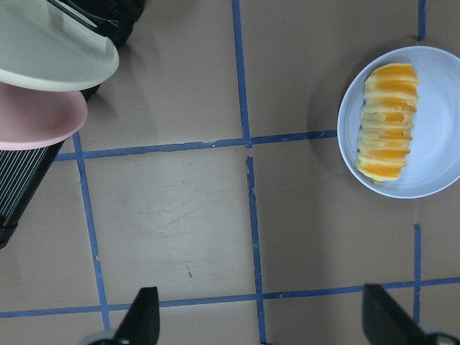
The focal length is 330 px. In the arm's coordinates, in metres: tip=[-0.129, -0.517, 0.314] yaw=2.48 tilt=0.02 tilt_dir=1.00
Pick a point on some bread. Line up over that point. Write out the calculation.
Bread: at (389, 109)
Spot straight below the gripper: (241, 183)
Error right in the picture ≈ 0.185 m
Error up in the picture ≈ 0.099 m
Picture right, in the arm's axes = (cos(yaw), sin(yaw)) = (cos(2.48), sin(2.48)) = (-0.789, 0.614)
Picture up, in the arm's axes = (-sin(yaw), cos(yaw)) = (-0.614, -0.789)
Move = error right * picture right + error up * picture up = 0.185 * (-0.789, 0.614) + 0.099 * (-0.614, -0.789) = (-0.207, 0.035) m
New position = tip + move = (-0.129, -0.517) + (-0.207, 0.035) = (-0.336, -0.482) m
Distance to move = sqrt((-0.207)^2 + 0.035^2) = 0.210 m
Lined up already (within 0.02 m)? 0.210 >= 0.02, so no
